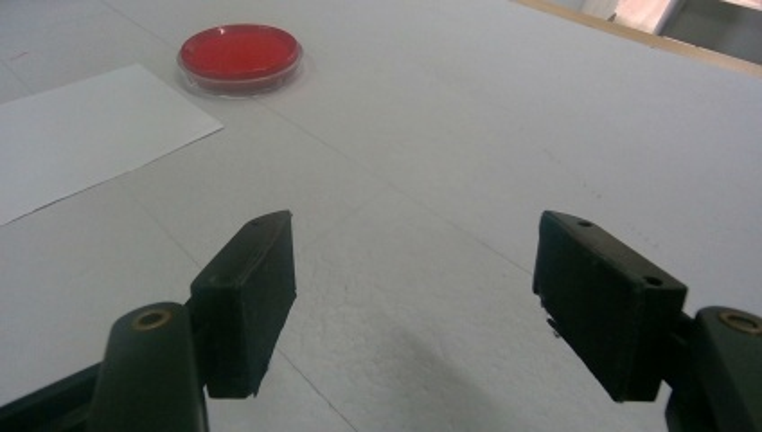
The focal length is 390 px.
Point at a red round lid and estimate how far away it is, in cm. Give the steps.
Location: (239, 51)
Opposite edges: (180, 57), (298, 47)
Span in pixels = √((298 - 180)² + (57 - 47)²) = 118 px
Actual span ≈ 7.5 cm
Distance from the camera = focal length × actual span / span in pixels = 390 × 7.5 / 118 = 24.8 cm
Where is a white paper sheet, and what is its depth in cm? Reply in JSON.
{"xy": [85, 130], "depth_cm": 21.2}
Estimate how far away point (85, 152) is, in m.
0.200
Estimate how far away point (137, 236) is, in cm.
16.5
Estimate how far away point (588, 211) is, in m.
0.191
